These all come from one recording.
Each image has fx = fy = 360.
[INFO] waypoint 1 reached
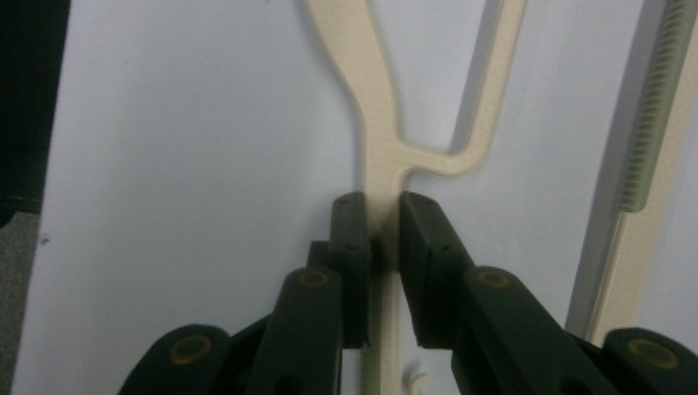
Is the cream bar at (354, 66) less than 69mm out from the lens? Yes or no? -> no
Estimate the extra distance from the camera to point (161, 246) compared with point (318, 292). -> 29mm
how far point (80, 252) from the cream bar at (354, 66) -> 99mm
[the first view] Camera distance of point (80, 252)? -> 108mm
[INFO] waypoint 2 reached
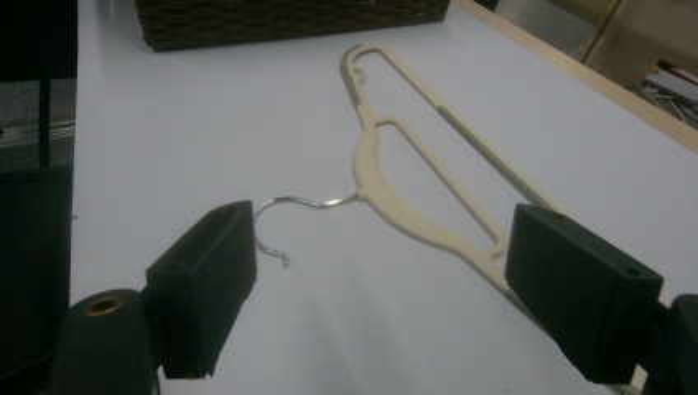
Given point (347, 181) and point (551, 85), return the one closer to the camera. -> point (347, 181)
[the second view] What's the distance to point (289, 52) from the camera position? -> 393mm
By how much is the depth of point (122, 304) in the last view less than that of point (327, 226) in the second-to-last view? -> 33mm
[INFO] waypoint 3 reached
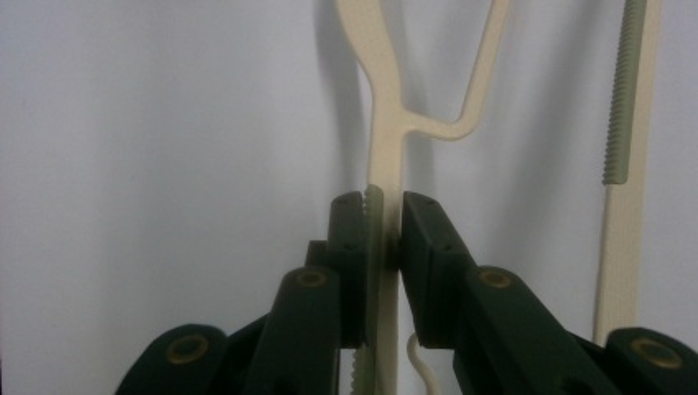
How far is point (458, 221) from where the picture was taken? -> 155mm
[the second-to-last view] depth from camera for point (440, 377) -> 176mm
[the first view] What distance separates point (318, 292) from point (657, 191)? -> 96mm
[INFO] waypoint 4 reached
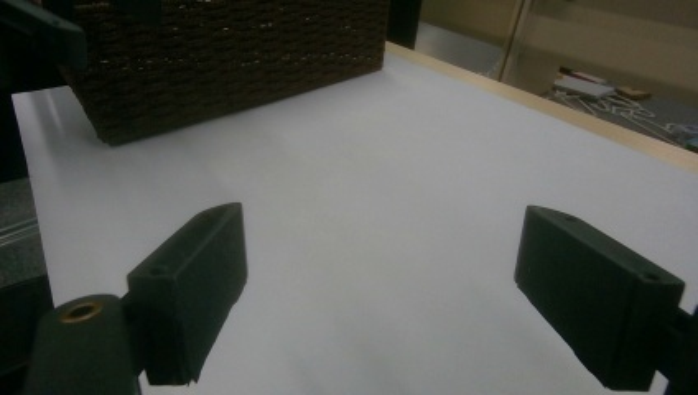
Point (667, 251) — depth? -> 264mm
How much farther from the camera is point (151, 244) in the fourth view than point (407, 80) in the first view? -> 169mm
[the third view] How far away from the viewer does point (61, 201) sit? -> 147mm
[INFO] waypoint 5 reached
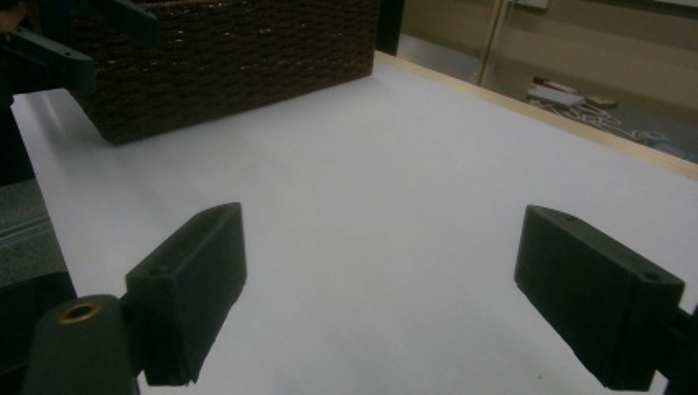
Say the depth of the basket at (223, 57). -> 392mm
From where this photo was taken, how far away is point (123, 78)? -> 342mm
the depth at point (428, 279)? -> 248mm
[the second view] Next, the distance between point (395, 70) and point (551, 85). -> 175mm
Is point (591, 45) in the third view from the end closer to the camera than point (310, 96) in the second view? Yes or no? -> yes
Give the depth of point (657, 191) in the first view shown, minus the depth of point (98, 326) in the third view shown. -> -48mm
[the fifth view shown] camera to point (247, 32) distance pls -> 398mm
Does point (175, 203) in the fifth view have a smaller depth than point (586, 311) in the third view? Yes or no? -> no
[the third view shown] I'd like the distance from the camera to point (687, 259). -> 158mm
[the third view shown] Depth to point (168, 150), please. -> 151mm
